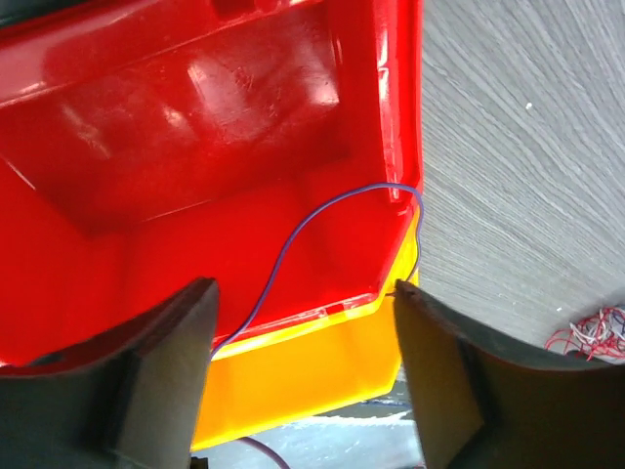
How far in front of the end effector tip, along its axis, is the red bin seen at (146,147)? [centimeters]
5.4 cm
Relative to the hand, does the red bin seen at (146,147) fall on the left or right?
left
